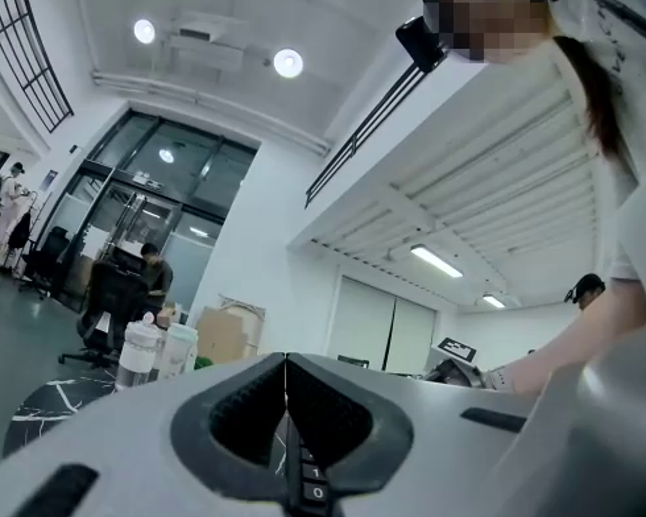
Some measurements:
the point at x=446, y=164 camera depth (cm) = 172.5
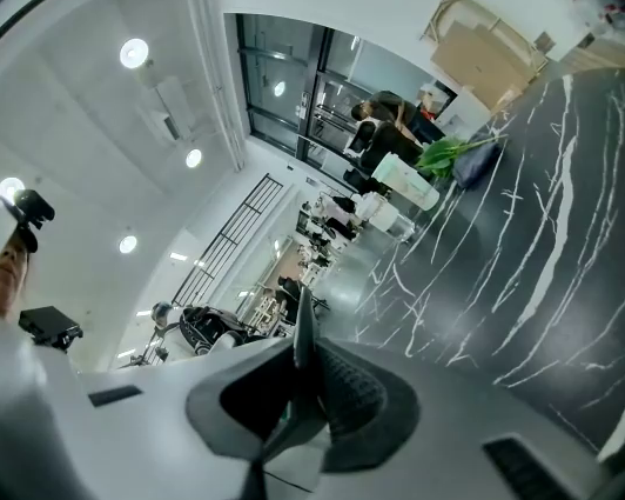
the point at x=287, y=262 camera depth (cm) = 541.6
